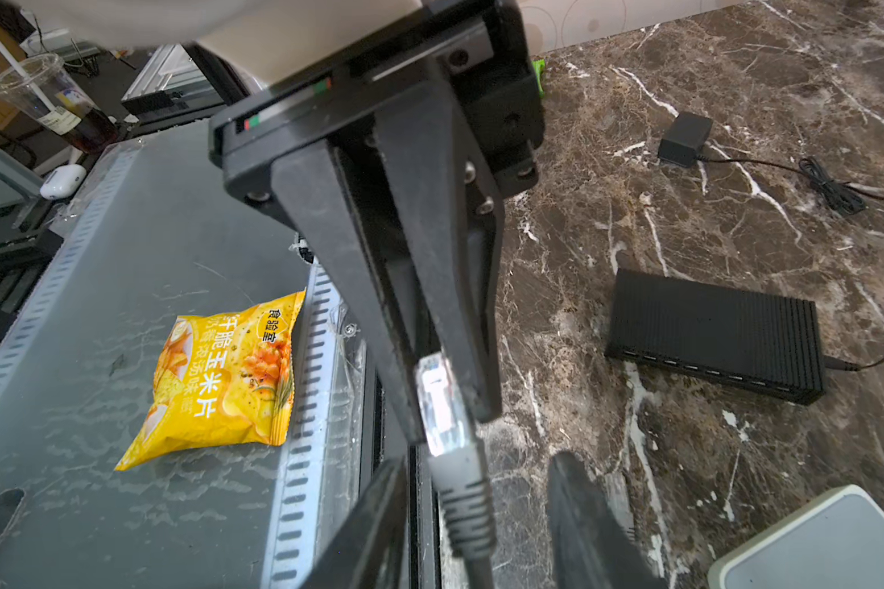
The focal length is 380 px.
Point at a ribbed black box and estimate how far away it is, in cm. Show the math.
Position in the image: (738, 338)
Edge pixels: (712, 380), (728, 287)
Size in the image = √((728 - 712)² + (380 - 287)²) = 94 px
True size ≈ 6.9 cm
Distance = focal length · true size / size in the image = 380 · 6.9 / 94 = 27.9 cm
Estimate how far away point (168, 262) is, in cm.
45.8
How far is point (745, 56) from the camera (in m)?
0.488
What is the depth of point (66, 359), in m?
0.405
